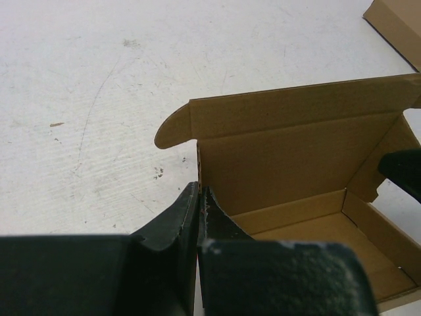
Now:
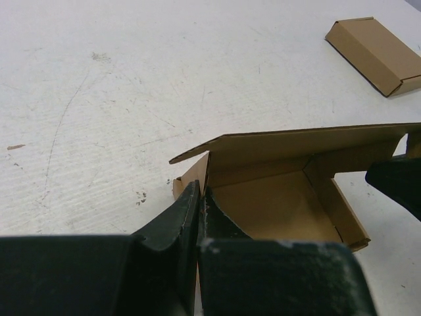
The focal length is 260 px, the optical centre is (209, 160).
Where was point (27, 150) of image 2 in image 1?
[65, 127]
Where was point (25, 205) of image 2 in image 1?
[62, 174]
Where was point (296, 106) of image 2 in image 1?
hidden
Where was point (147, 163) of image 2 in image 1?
hidden
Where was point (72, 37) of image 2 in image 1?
[107, 25]
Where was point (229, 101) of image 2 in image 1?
[249, 84]
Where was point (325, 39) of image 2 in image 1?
[363, 17]
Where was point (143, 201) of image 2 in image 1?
[160, 176]
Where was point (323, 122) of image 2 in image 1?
hidden
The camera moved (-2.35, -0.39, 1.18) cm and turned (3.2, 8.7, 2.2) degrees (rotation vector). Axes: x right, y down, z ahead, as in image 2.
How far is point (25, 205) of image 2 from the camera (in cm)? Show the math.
In image 1: (62, 174)
Lens distortion: small
With the camera's turn undone = (62, 174) rotated by (-3.2, -8.7, -2.2) degrees = (5, 198)
Disparity in x = 5 - 25 = -20 px
Pixels from centre = 5 - 209 = -204 px
Depth = (focal length * move right - pixels from centre * move ahead) / disparity = (260 * (-2.35) - (-204) * 1.18) / (-20) = (-611 - (-240.72)) / (-20) = -370.28 / (-20) = 18.5 cm
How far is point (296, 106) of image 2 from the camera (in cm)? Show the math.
In image 1: hidden, so can't triangulate
Depth by eye ≈ 29.4 cm
